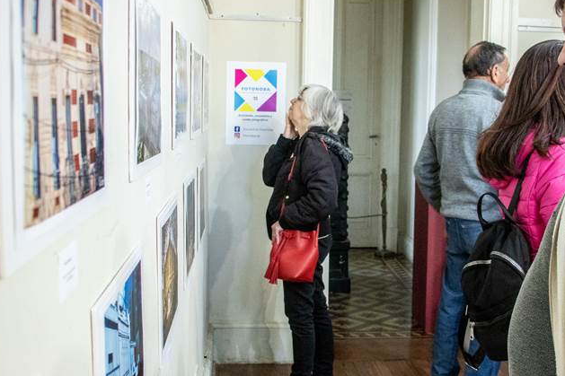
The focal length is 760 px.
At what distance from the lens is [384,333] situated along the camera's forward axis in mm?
5396

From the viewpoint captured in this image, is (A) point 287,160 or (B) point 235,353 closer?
(A) point 287,160

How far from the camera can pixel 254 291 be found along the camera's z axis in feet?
15.6

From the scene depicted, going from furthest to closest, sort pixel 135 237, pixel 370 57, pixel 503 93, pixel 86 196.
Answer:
pixel 370 57 > pixel 503 93 > pixel 135 237 > pixel 86 196

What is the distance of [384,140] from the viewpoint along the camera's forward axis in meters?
8.22

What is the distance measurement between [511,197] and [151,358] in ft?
4.98

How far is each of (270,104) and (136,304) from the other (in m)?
3.29

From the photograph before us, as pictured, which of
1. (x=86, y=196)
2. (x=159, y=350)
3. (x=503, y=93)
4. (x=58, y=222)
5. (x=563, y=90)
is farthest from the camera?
(x=503, y=93)

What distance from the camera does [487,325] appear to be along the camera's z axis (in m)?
2.26

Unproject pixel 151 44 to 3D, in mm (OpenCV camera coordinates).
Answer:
(-276, -304, 1643)

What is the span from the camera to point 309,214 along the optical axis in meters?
3.72

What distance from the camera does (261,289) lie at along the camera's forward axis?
476 cm

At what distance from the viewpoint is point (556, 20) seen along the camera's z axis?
15.6 feet

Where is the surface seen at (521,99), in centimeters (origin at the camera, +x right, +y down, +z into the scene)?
(84, -31, 261)

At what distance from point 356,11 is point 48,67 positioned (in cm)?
766

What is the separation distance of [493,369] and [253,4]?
2.52 meters

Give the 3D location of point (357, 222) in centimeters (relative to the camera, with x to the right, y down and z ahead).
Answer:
(84, 40, 852)

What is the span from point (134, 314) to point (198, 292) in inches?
86.5

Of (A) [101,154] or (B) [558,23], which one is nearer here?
(A) [101,154]

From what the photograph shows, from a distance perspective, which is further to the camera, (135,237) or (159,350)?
(159,350)

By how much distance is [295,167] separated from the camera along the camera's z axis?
379 cm

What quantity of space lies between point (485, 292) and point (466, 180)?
1.54 metres

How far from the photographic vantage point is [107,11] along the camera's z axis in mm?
1101
